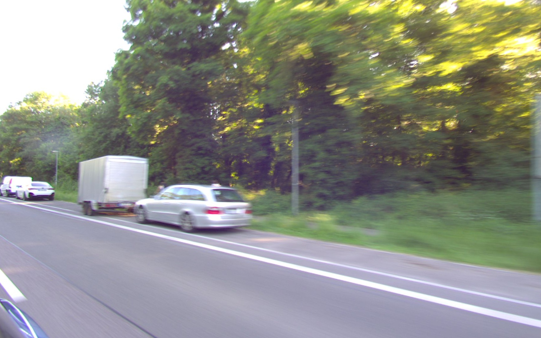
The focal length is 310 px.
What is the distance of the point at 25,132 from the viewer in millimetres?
50686

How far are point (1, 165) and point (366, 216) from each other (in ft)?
225

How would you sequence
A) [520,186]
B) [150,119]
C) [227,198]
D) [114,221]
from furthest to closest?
[150,119]
[520,186]
[114,221]
[227,198]

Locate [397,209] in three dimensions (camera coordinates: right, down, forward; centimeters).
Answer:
(520, 160, 1262)

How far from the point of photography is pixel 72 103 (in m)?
56.0

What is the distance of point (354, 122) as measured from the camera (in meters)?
14.8

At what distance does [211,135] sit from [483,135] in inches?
721

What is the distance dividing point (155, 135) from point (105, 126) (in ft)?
42.4

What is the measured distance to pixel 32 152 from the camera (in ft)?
150

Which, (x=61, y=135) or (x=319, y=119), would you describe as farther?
(x=61, y=135)

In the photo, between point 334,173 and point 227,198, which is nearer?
point 227,198

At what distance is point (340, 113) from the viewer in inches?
575

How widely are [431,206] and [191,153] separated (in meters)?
16.2

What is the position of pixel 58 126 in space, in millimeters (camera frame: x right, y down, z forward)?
(-32980, -6430, 48629)

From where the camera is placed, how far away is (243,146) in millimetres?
24654

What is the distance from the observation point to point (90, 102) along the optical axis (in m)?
40.1

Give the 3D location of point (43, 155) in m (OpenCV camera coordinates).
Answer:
(-33.17, -1.89, 45.87)

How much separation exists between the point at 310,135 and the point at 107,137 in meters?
25.1

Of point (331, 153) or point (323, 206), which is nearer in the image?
point (331, 153)

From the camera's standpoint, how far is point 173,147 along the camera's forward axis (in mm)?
28278

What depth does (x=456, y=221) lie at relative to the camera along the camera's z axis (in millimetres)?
10148

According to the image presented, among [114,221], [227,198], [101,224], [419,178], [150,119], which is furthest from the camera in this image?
[150,119]

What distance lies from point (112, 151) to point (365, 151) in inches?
1049
